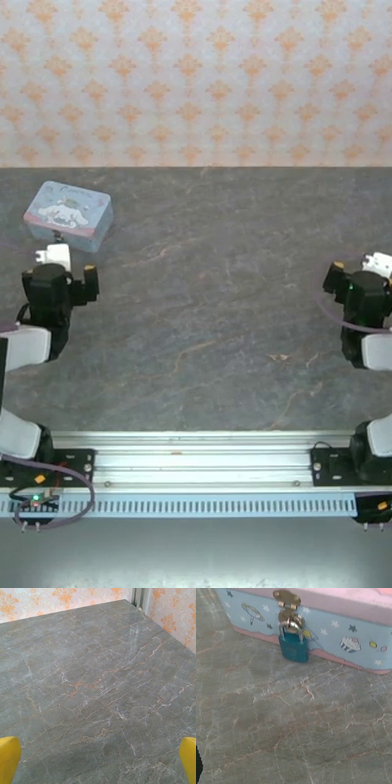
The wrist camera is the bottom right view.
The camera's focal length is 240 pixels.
How far the fingers are from the bright steel-coloured shackle at pixel (293, 624) in cm? Roughly is fine. Leave out the unit. 11
Give me the in-plane correction for aiming the gripper at the tin at pixel (376, 629). Use cm. Roughly is fine. Leave out the unit. Use signs: + is right and down. 4, -3
What is the projected distance from the fingertips to the padlock at pixel (294, 648) along the approach direction in cm? Roughly is fine. Leave out the unit. 12
How should I move, left or right, to get my gripper in line with the padlock at pixel (294, 648)? left
